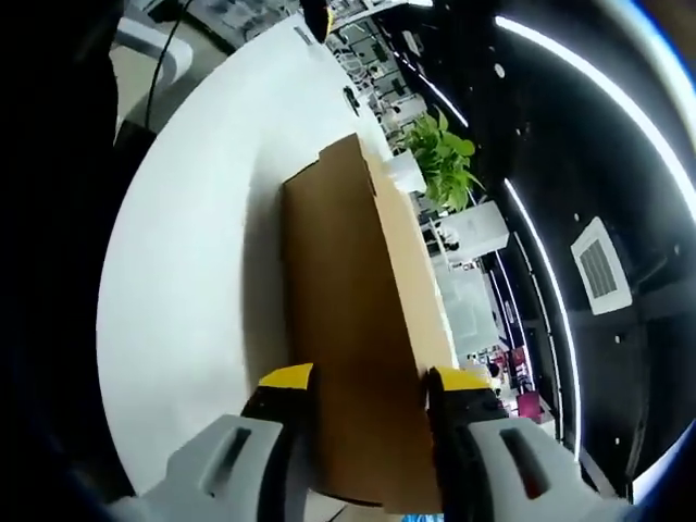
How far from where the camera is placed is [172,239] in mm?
103

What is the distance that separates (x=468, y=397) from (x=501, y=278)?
20.221ft

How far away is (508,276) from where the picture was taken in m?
5.02

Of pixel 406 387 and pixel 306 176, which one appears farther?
pixel 306 176

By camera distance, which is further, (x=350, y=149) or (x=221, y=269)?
(x=350, y=149)

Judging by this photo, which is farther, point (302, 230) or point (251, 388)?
point (302, 230)

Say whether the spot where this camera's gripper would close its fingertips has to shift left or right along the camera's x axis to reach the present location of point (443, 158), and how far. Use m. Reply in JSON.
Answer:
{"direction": "right", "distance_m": 0.240}

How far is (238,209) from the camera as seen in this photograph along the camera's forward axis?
163 mm

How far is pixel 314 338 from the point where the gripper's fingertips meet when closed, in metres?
0.04

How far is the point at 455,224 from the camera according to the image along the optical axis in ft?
17.27

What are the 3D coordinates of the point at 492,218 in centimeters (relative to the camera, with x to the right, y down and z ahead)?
(313.4, -116.2, 491.5)

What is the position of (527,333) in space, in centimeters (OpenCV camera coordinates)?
(408.1, 169.4, 446.3)

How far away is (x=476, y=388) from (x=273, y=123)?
335 millimetres

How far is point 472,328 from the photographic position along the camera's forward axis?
3.604ft

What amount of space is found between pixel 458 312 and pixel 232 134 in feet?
4.00

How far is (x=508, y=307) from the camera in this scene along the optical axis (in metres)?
4.87

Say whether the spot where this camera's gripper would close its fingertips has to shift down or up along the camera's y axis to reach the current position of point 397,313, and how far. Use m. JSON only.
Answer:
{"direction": "up", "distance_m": 0.030}

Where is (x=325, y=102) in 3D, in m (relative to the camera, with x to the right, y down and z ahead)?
(-0.102, -0.433, 0.491)

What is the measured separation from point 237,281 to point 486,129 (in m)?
4.76

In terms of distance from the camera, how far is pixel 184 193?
116mm

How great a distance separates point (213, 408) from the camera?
9.1cm

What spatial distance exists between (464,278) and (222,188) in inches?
49.12

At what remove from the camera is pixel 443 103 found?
4151mm

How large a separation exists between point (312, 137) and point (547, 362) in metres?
6.10

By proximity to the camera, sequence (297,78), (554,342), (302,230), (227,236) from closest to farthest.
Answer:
(227,236) < (302,230) < (297,78) < (554,342)

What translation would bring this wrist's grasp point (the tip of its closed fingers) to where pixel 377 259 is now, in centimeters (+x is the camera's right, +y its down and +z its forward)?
(-0.3, -5.9, 0.5)

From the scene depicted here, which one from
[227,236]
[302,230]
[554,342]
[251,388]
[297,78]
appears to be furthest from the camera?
[554,342]
